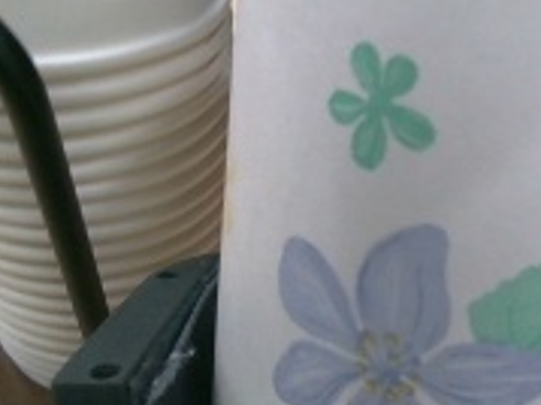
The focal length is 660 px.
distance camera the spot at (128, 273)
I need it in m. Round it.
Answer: 0.15 m.
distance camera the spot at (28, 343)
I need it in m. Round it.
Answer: 0.17 m.
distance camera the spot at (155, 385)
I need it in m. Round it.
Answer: 0.06 m.
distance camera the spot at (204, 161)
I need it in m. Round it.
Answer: 0.15 m.
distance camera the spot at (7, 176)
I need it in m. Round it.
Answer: 0.14 m.
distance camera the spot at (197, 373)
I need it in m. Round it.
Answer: 0.07 m.
